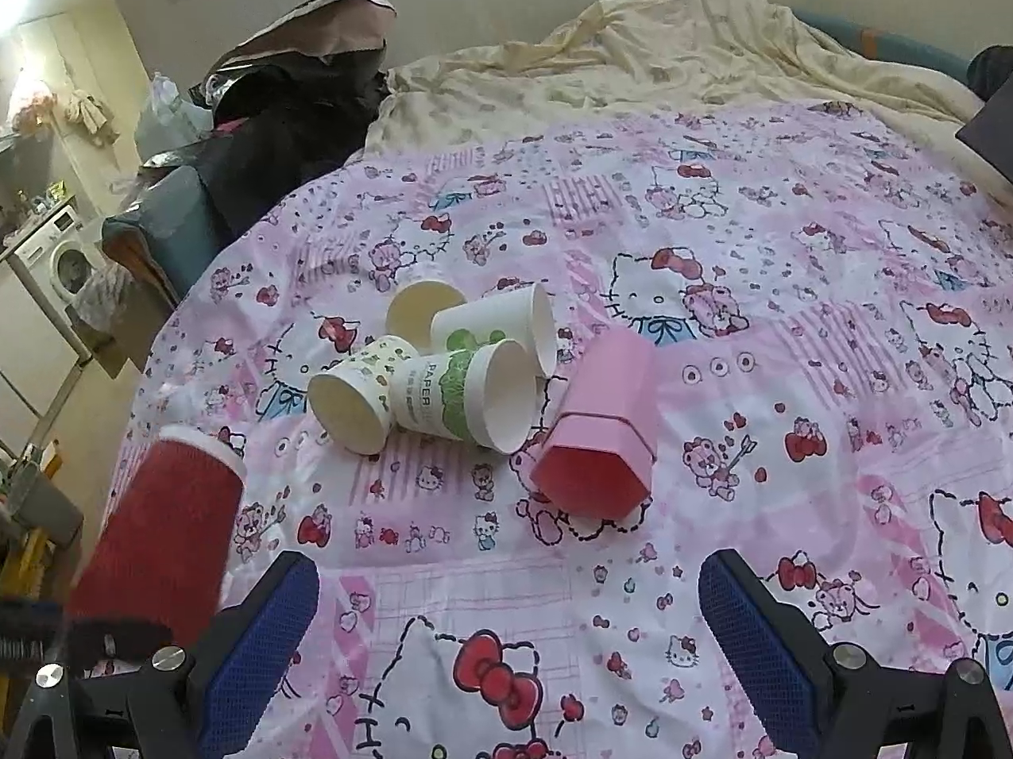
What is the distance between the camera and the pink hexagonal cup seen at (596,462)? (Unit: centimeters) 25.1 cm
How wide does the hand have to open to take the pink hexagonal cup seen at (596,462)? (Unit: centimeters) 5.7 cm
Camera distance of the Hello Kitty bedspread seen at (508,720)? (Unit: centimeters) 20.7 cm
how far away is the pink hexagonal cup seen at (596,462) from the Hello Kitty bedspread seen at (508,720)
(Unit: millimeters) 140 mm
